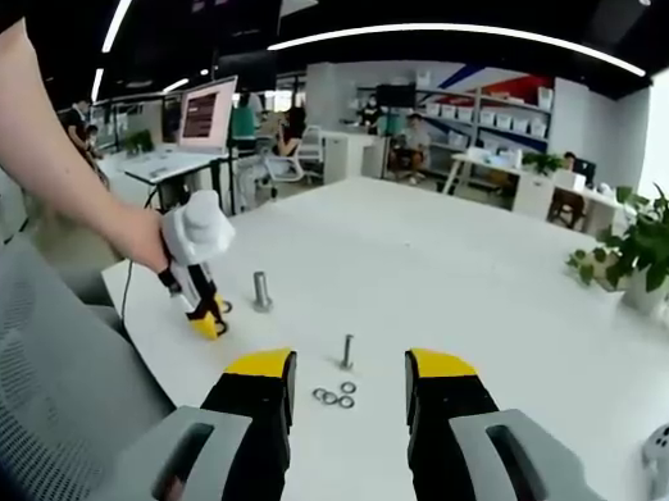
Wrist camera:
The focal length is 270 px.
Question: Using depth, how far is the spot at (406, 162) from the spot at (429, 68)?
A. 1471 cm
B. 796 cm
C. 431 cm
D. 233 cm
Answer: D.

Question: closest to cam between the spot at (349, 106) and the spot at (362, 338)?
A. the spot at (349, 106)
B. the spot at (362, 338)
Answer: B.

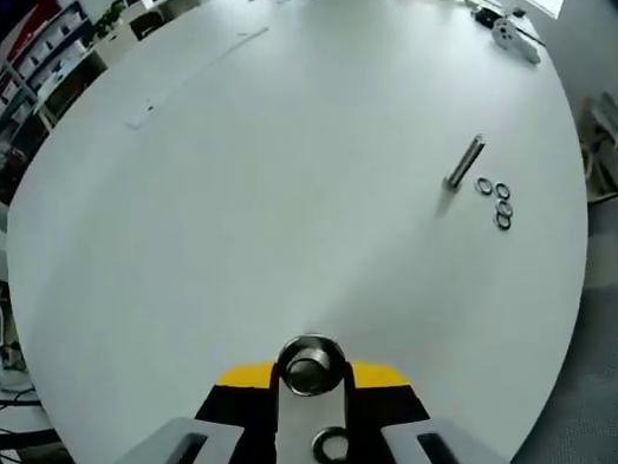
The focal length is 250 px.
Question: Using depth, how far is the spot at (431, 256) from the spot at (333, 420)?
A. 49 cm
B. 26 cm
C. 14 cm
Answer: C.

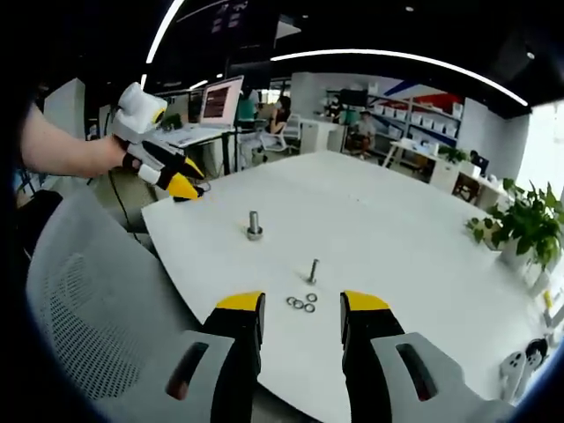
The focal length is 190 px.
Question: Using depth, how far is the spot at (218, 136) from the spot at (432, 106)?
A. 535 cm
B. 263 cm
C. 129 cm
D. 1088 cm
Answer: A.

